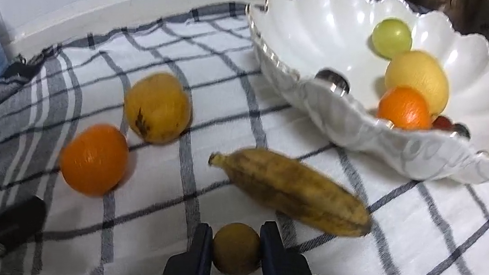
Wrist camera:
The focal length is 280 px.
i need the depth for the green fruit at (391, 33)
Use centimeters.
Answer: Roughly 25.0 cm.
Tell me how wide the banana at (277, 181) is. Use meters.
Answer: Roughly 0.028 m.
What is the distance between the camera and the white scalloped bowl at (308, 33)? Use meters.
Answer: Roughly 0.275 m.
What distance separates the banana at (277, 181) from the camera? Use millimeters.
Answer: Roughly 147 mm.
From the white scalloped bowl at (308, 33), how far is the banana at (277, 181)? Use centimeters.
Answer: Roughly 20.1 cm.
